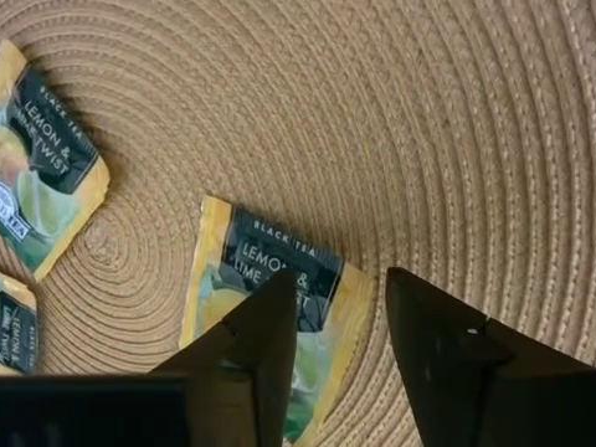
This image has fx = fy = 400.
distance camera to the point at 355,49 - 10.9cm
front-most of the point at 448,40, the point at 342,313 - the point at 448,40
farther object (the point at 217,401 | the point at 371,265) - the point at 371,265
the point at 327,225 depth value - 12.7cm
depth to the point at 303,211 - 12.9cm
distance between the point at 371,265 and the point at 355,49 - 6.4cm
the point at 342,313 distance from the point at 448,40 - 8.5cm
